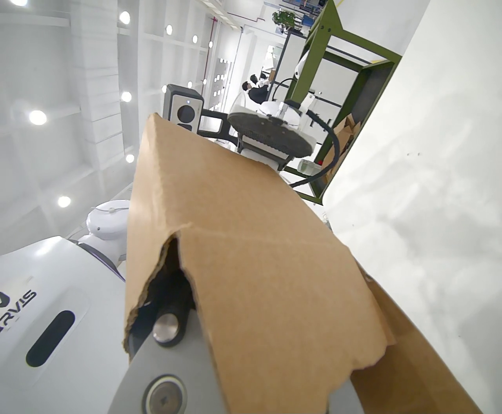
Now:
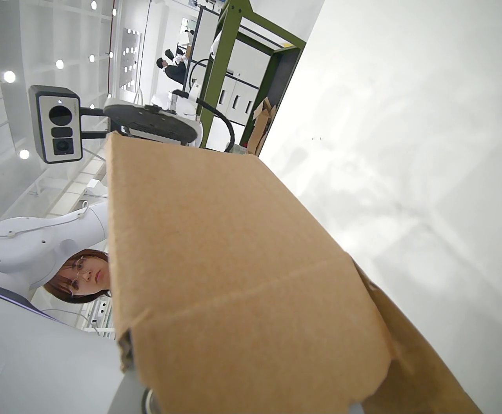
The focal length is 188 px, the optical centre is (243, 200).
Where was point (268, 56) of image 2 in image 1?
[356, 73]
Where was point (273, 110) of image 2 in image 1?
[357, 127]
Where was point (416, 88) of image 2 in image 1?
out of view
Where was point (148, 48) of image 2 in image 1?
[236, 74]
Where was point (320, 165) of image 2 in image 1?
[419, 186]
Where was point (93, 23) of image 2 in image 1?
[193, 54]
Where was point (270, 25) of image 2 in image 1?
[360, 41]
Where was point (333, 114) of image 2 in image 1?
[440, 128]
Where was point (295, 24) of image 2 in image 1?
[385, 40]
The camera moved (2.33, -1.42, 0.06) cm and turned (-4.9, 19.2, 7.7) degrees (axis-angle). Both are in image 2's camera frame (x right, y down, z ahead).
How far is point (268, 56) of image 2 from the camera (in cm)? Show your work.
In image 1: (356, 73)
Lens distortion: too large to triangulate
Estimated depth ≈ 102.3 cm
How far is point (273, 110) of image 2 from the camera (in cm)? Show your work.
In image 1: (357, 127)
Lens distortion: too large to triangulate
Estimated depth ≈ 94.5 cm
